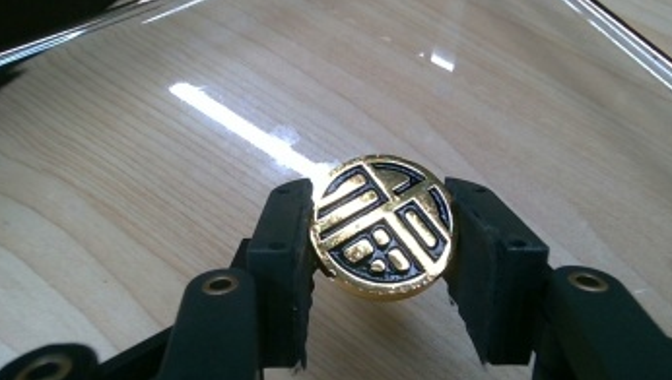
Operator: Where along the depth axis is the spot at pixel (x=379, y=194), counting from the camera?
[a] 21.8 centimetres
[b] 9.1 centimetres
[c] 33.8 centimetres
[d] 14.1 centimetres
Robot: [b]
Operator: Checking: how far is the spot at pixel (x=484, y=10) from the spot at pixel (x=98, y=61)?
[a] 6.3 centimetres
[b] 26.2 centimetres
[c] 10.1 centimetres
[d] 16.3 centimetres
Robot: [d]
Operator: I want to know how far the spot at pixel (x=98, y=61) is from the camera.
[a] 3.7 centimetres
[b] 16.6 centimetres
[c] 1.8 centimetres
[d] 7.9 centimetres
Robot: [b]
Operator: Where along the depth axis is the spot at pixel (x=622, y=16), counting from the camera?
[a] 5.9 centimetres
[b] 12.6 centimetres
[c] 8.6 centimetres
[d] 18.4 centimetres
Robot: [d]
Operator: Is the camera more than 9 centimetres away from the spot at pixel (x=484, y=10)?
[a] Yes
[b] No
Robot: [a]
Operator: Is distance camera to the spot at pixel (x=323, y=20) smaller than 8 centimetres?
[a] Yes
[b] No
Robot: [b]
